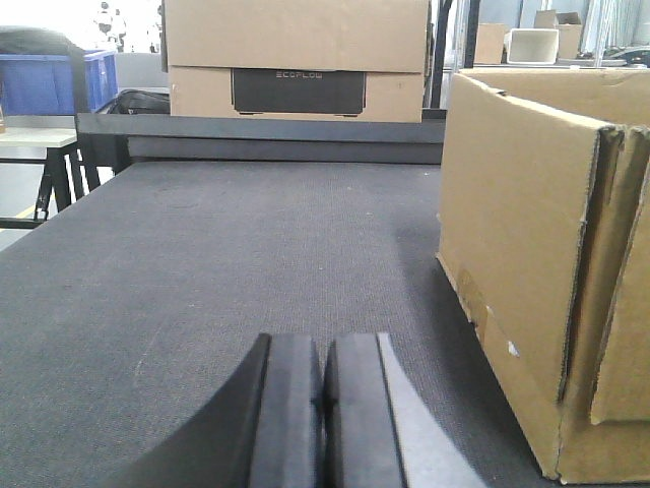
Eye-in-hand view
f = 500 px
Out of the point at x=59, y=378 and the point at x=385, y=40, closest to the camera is the point at x=59, y=378.
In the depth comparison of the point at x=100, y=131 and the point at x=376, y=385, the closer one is the point at x=376, y=385.
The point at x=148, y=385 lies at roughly 35.3 centimetres from the camera.
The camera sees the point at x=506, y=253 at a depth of 32.7 centimetres.
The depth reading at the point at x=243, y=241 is 59.3 centimetres.
